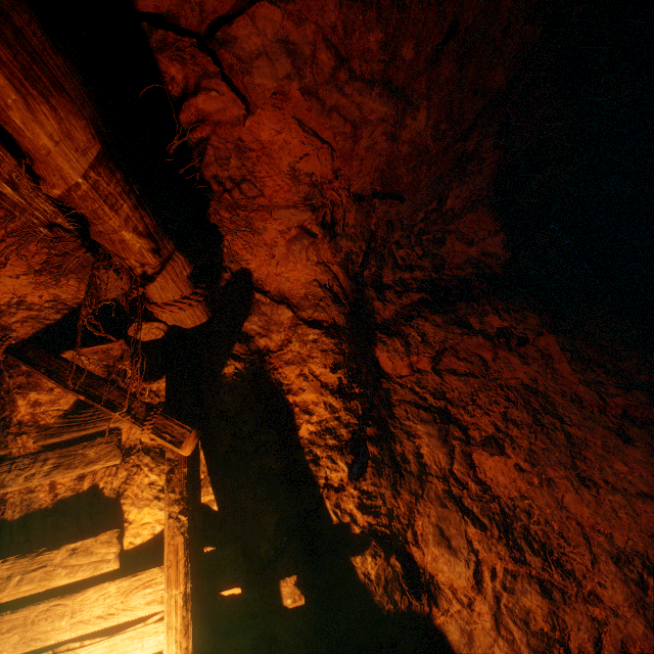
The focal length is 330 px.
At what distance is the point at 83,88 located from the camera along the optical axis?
4.60 feet

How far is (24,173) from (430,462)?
3446 mm

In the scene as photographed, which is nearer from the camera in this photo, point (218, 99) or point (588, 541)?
point (218, 99)

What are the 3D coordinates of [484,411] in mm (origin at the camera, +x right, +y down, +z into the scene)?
(1437, 767, 2977)

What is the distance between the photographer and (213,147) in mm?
2408

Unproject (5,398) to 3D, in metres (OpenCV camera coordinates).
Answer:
(-2.69, 0.59, 2.74)

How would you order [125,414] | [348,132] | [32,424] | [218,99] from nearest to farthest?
1. [218,99]
2. [125,414]
3. [348,132]
4. [32,424]

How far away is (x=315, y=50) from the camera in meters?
2.08

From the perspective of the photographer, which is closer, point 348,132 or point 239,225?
point 348,132

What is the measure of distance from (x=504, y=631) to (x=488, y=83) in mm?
4157

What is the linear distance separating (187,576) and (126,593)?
562 millimetres

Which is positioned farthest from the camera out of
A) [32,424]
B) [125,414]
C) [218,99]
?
[32,424]

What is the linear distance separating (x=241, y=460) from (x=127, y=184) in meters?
2.05

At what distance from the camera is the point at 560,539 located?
2.59m

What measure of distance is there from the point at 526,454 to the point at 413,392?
106 centimetres

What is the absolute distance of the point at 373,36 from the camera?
2082 millimetres

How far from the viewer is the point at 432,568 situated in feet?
8.49

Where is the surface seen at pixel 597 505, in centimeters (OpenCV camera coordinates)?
(218, 144, 263)

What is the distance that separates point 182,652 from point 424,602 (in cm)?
173

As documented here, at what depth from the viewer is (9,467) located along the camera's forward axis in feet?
8.41

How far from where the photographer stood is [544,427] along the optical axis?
2.89 m

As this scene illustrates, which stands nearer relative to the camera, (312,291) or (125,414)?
(125,414)

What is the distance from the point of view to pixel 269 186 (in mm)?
2570
